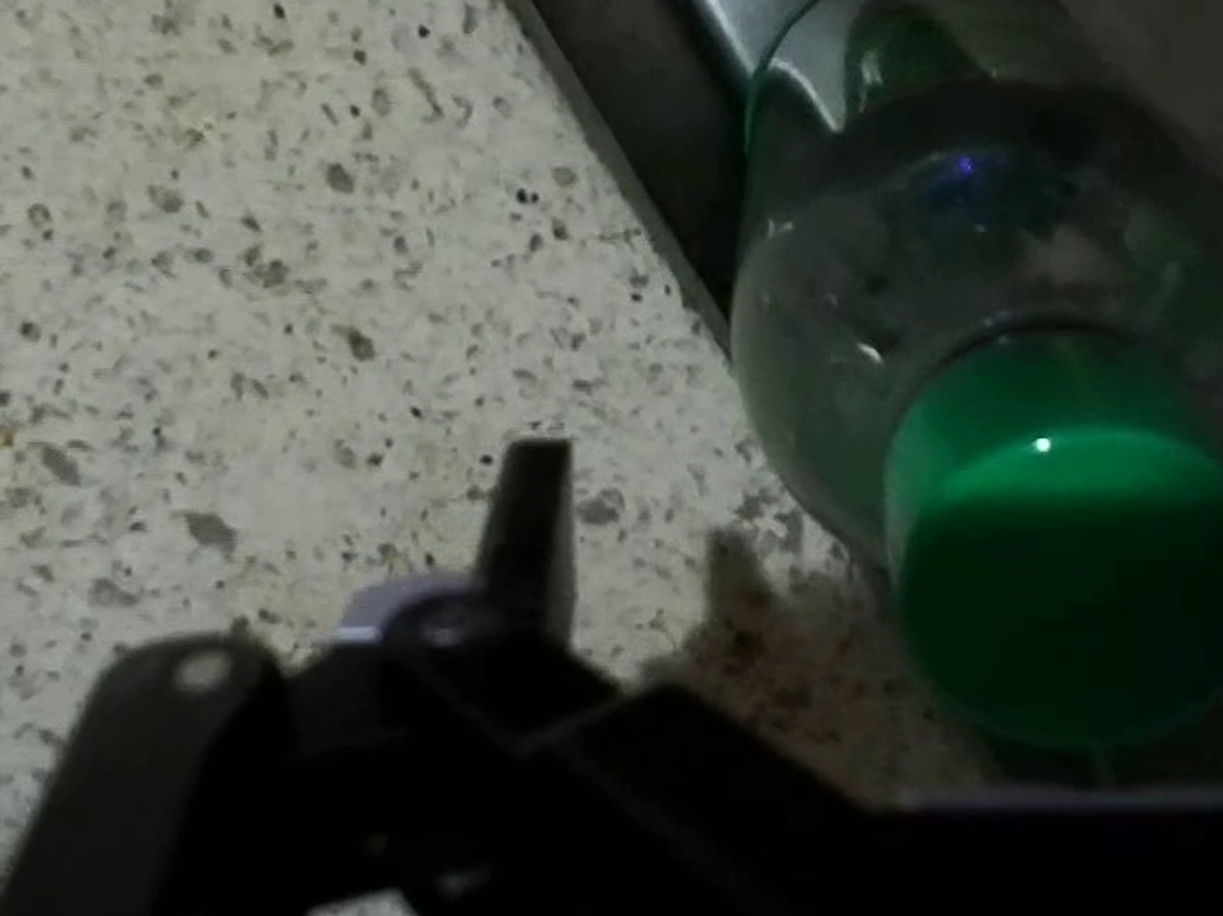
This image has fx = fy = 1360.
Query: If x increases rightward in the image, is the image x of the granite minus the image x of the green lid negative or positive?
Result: negative
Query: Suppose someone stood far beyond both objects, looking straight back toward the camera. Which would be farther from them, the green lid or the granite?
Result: the green lid
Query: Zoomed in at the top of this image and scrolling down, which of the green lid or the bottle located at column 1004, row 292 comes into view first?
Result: the bottle
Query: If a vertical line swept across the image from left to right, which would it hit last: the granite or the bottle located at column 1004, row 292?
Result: the bottle
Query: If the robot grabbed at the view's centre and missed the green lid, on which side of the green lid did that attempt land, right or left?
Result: left
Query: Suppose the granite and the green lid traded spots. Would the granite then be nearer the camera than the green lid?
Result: yes
